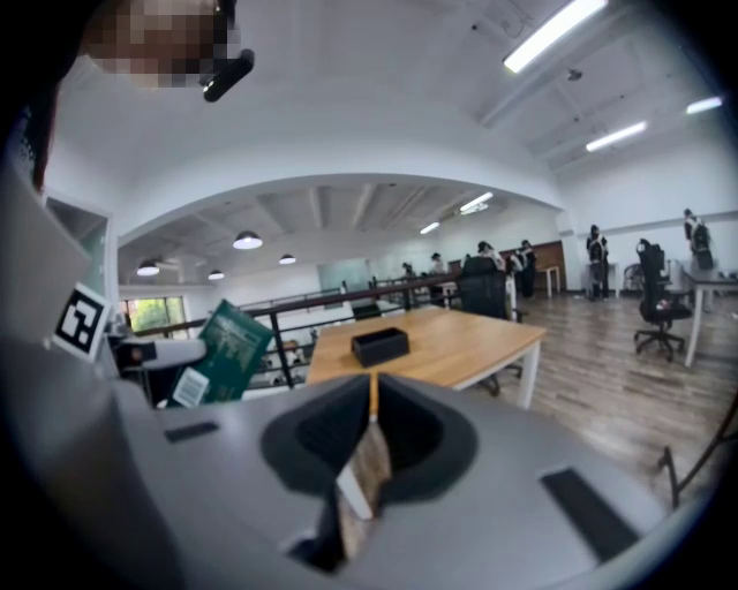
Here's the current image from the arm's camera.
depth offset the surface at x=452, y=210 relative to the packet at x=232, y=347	17 feet.
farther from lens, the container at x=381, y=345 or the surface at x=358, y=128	The surface at x=358, y=128.
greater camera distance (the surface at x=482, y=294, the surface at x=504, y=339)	The surface at x=482, y=294.
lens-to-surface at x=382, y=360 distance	2 feet.
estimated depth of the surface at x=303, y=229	20 feet.
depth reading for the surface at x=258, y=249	19 feet.
